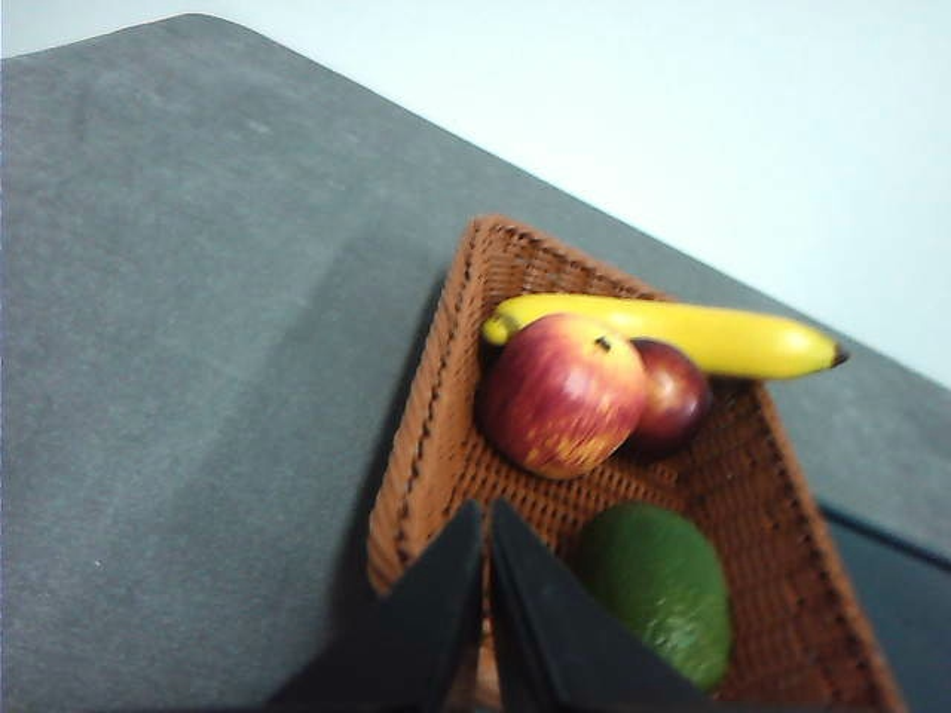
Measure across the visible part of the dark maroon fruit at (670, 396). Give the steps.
Actual size ≈ 5.2 cm
Edges: (668, 448), (673, 346)
Size in pixels = √((673 - 668)² + (448 - 346)²) = 102 px
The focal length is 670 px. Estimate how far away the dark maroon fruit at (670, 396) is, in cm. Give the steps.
Distance = focal length × actual size / size in pixels = 670 × 5.2 / 102 = 34.2 cm
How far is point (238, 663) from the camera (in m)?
0.203
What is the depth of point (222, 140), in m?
0.448
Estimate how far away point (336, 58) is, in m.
0.641
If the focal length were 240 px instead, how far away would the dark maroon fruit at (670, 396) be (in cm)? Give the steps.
Distance = focal length × actual size / size in pixels = 240 × 5.2 / 102 = 12.2 cm
